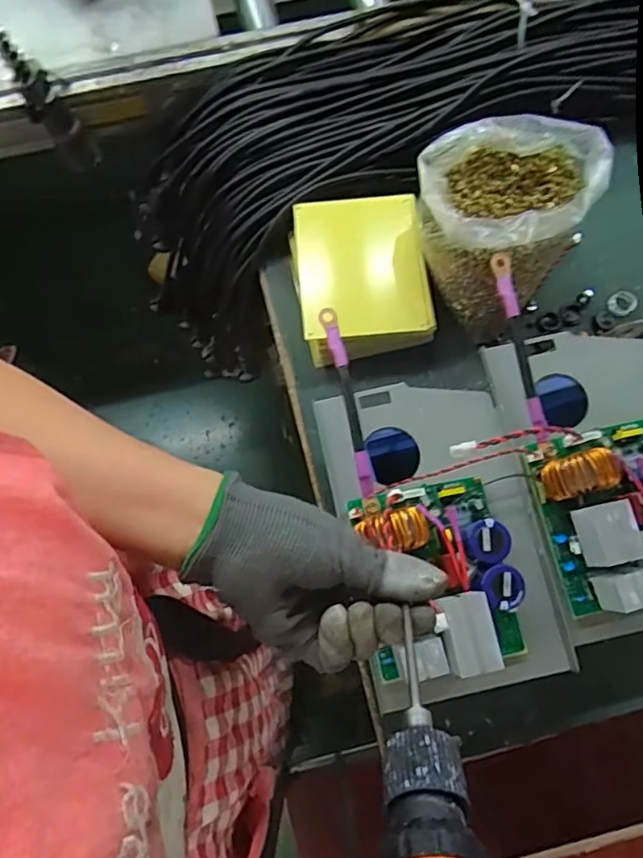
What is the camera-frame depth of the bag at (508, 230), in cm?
60.1
